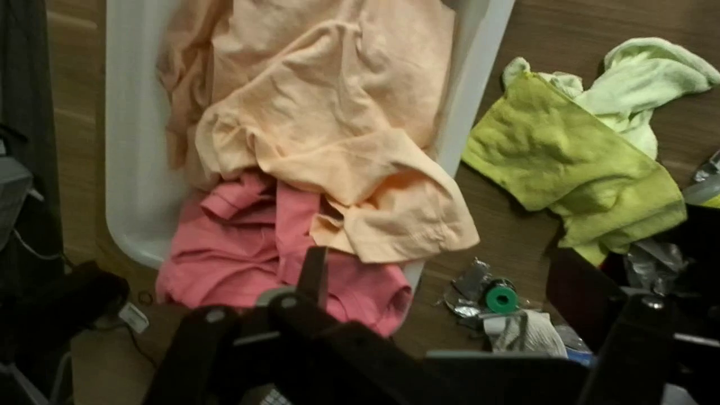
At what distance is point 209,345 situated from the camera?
3.76 inches

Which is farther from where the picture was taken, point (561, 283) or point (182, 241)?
point (182, 241)

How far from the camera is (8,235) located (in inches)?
73.58

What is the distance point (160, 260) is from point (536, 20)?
54.4 cm

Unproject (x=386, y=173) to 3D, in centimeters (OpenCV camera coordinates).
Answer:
(1.8, -2.3, 29.9)

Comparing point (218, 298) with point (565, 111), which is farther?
point (565, 111)

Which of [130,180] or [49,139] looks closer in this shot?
[130,180]

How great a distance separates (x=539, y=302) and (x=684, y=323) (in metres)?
0.612

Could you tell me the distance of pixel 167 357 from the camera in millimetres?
92

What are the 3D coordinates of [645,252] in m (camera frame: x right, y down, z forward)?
(0.403, 0.067, 0.587)

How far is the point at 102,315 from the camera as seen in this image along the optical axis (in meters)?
0.828

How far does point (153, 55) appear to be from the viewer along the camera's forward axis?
1.085 feet

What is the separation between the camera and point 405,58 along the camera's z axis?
31.2 cm

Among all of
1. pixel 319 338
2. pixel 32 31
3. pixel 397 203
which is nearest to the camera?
pixel 319 338

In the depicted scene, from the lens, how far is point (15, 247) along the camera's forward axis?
192.6cm

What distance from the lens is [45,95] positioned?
162.8cm

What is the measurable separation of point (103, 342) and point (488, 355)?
42.72 inches

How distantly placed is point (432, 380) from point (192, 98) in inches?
13.47

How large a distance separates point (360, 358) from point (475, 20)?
11.13 inches

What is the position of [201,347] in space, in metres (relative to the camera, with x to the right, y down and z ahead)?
(-0.037, 0.033, 0.095)

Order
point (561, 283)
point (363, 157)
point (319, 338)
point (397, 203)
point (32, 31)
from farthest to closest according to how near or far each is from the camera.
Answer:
point (32, 31) → point (363, 157) → point (397, 203) → point (561, 283) → point (319, 338)

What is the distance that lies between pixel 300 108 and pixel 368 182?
0.086m

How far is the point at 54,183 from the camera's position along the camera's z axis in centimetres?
176.2
